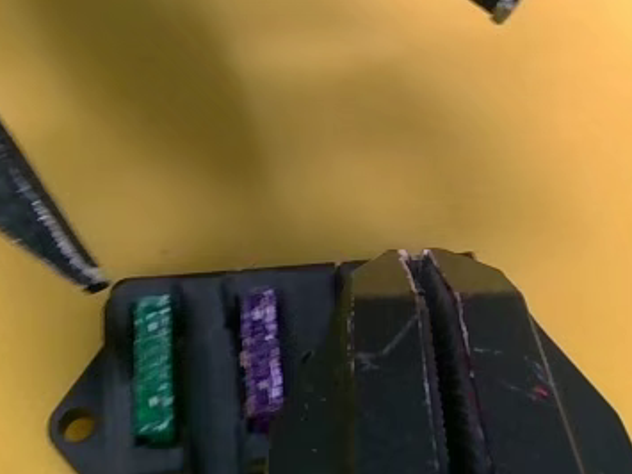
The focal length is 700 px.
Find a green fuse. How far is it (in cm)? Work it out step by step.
Position in the image: (153, 385)
Edges: (154, 296), (154, 444)
Size in the image = 444 − 296 = 148 px
Actual size ≈ 2.3 cm
Depth = focal length × actual size / size in the image = 700 × 2.3 / 148 = 10.9 cm
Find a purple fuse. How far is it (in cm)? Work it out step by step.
Position in the image: (260, 362)
Edges: (255, 289), (266, 430)
Size in the image = √((266 − 255)² + (430 − 289)²) = 141 px
Actual size ≈ 2.2 cm
Depth = focal length × actual size / size in the image = 700 × 2.2 / 141 = 10.9 cm
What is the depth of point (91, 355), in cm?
12.0
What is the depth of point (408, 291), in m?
0.08
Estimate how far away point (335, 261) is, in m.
0.14
